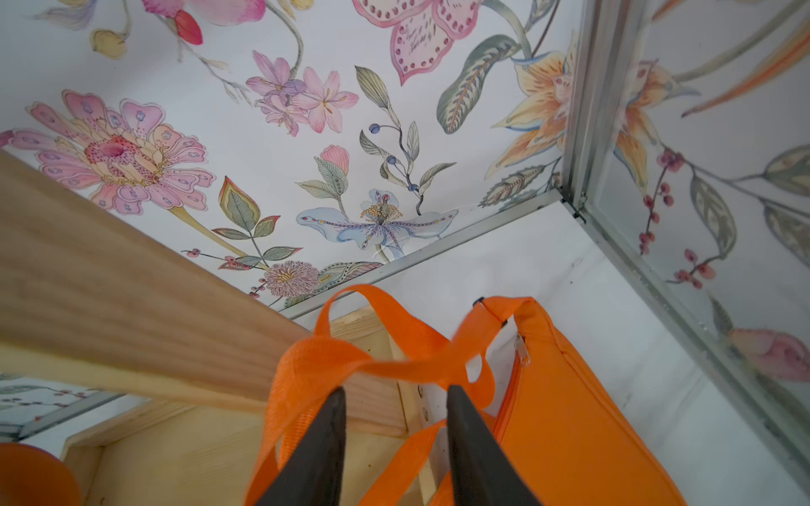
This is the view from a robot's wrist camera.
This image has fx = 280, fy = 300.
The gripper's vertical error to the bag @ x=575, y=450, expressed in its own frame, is 18 centimeters down.
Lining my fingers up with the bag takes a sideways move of 16 centimeters right.
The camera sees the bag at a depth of 26 centimeters.
